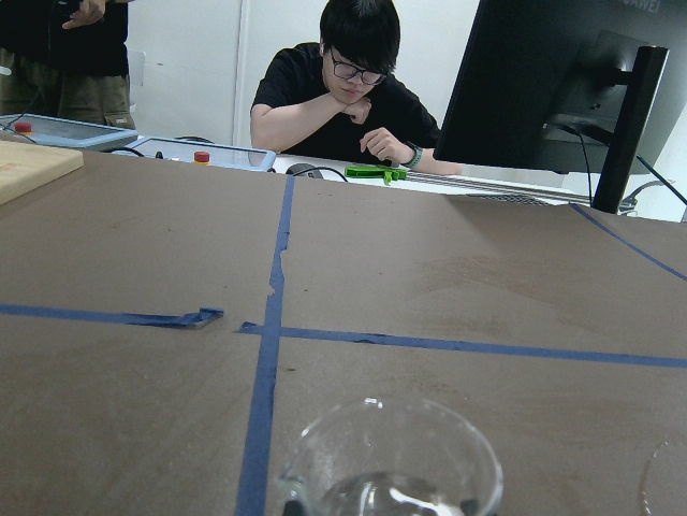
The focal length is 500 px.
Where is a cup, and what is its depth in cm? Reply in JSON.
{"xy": [380, 456], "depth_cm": 21.0}
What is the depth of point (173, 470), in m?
0.19
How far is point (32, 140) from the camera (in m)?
0.94
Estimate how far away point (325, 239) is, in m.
0.45
